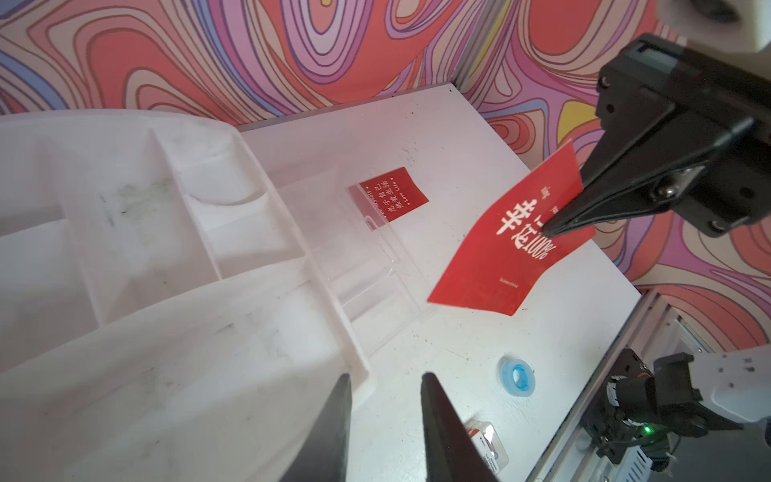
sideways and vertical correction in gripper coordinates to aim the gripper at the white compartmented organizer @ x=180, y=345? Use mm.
132 to the left; 47 down
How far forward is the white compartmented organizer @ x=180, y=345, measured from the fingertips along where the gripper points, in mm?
61
